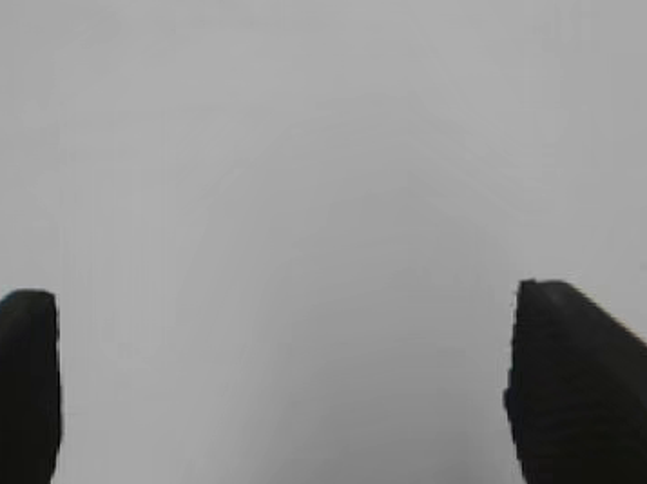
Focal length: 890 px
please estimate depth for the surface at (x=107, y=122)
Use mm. 427 millimetres
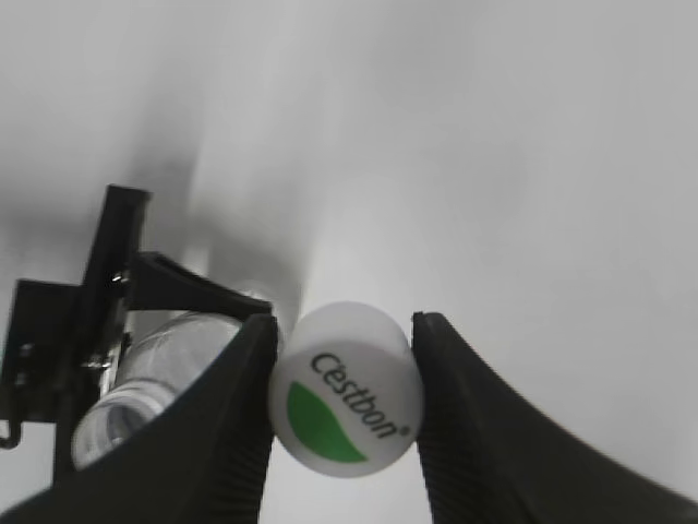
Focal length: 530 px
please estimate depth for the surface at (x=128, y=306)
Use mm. 247 millimetres
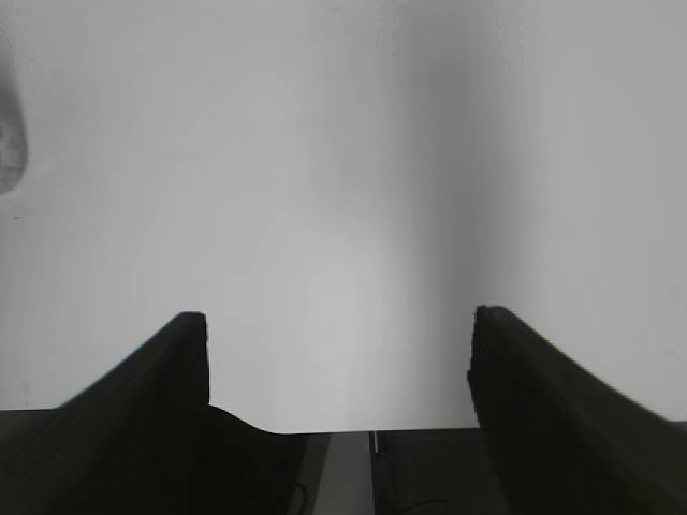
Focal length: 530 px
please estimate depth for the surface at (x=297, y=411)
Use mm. 363 millimetres
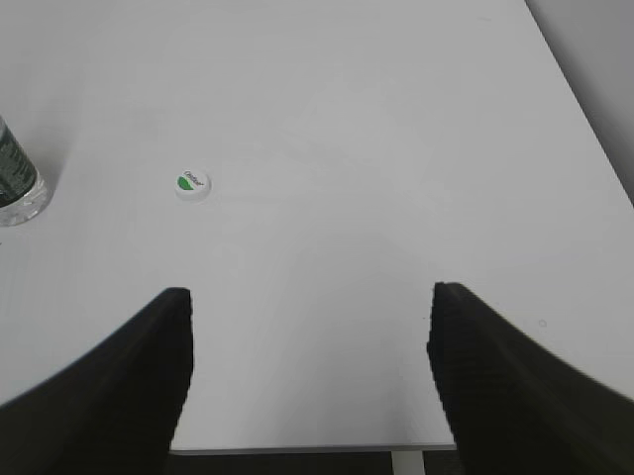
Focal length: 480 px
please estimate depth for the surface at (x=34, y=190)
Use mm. 408 millimetres
